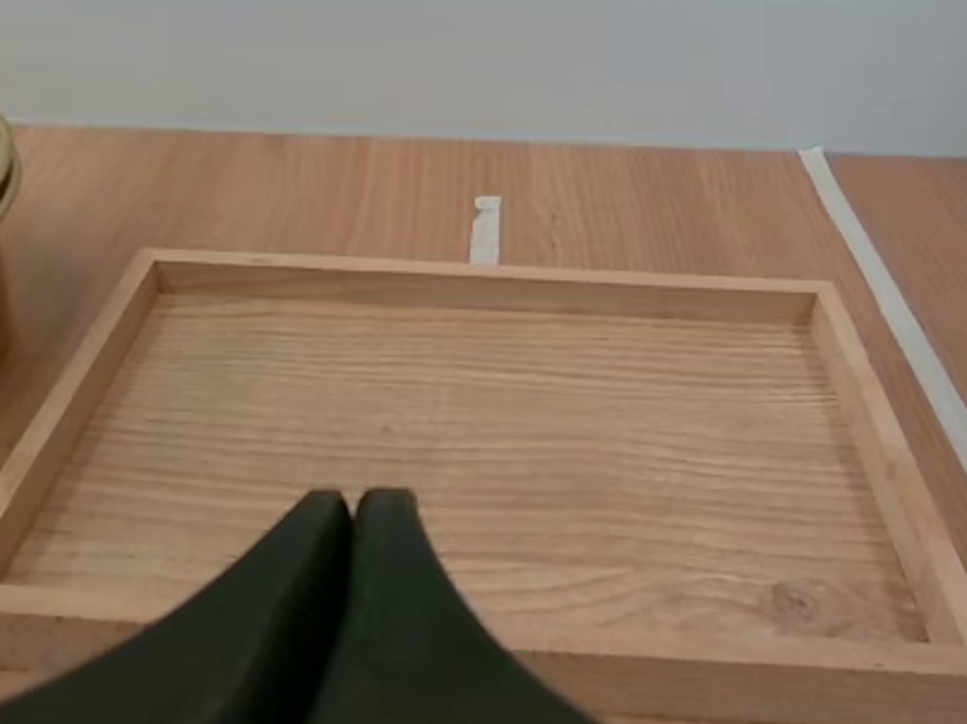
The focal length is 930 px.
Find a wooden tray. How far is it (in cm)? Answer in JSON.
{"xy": [677, 504], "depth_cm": 27.4}
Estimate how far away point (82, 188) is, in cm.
43.9
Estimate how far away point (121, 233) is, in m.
0.406
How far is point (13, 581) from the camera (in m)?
0.248
